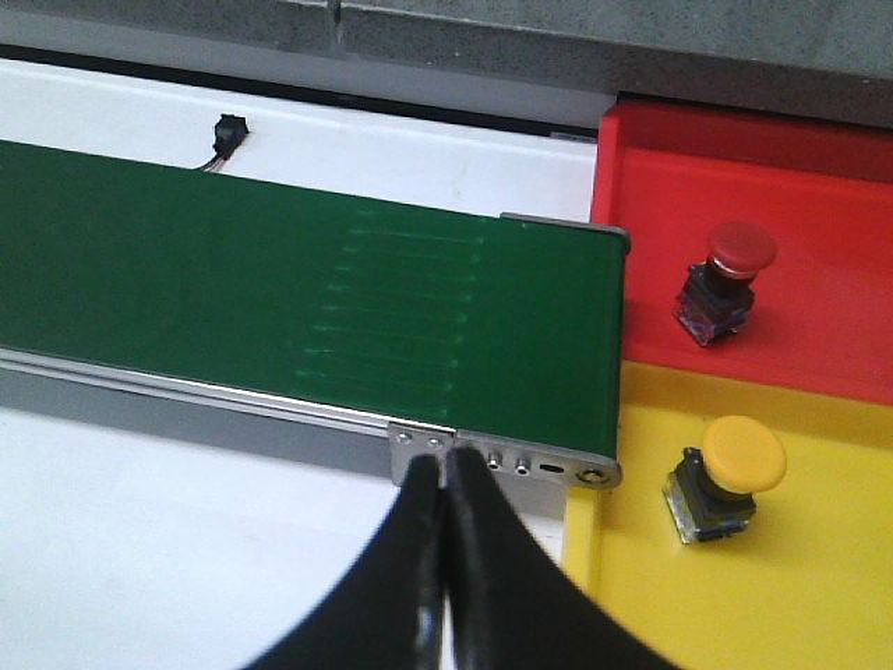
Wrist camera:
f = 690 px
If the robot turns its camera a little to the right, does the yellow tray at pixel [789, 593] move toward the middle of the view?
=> yes
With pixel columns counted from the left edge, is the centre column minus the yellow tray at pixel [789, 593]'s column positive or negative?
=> negative
